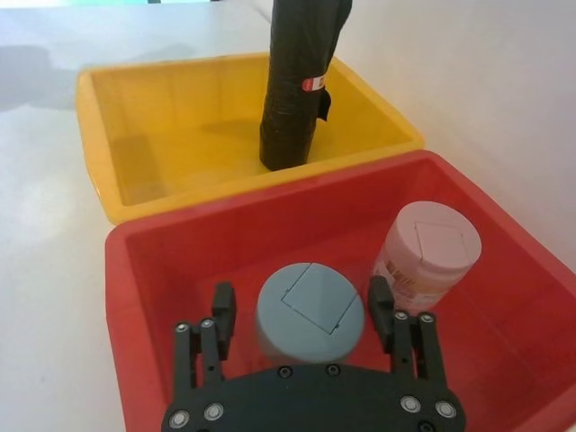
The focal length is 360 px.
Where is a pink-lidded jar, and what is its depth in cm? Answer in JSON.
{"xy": [433, 245], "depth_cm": 19.3}
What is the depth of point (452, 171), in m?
0.261
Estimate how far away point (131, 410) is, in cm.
13.8
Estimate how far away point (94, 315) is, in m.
0.229
